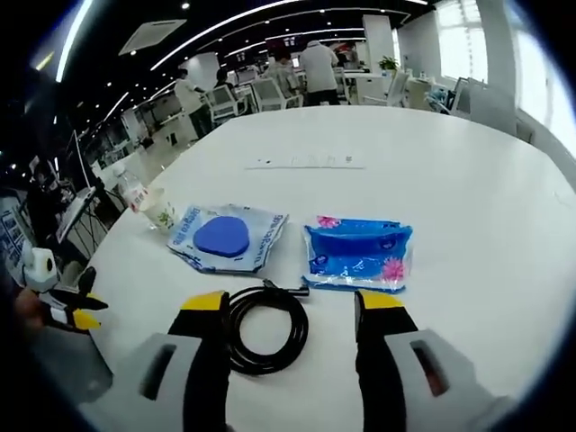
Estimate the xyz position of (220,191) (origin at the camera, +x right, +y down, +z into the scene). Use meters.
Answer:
(-0.162, -0.050, 0.412)

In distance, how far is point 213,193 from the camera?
0.41 meters

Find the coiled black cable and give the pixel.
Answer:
[266,328]

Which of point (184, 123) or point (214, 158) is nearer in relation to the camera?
point (214, 158)

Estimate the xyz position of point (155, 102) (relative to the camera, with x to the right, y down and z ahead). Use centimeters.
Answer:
(-377.5, -308.6, 361.2)

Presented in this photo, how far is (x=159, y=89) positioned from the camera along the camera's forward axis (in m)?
3.56

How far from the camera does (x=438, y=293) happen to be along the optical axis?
6.39 inches

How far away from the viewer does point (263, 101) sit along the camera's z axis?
2168 millimetres

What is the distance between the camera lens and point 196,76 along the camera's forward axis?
3.73 metres

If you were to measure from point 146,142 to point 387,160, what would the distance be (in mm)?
5827

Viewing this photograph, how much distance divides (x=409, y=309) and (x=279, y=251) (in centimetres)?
18.6

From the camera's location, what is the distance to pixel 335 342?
0.16 m

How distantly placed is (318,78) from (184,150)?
2854 mm

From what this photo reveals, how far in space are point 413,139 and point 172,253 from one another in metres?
0.65

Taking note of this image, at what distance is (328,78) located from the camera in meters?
1.90

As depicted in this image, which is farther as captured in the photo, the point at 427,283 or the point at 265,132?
the point at 265,132

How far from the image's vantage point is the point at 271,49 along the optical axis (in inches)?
81.86

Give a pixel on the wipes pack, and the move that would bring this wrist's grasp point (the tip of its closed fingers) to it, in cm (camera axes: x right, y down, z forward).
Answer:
[357,254], offset (6.9, -0.6, 9.0)

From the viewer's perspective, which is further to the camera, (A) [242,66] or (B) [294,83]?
(A) [242,66]
